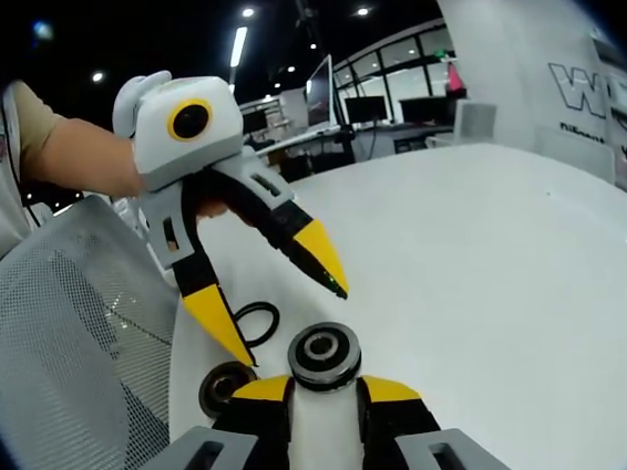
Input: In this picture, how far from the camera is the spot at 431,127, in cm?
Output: 175.5 centimetres
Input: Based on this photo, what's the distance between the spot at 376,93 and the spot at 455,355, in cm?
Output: 427.7 centimetres
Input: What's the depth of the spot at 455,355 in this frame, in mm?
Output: 109 millimetres
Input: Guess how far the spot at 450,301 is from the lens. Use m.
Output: 0.148 metres
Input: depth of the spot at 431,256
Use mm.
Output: 202 millimetres
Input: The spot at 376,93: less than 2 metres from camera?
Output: no
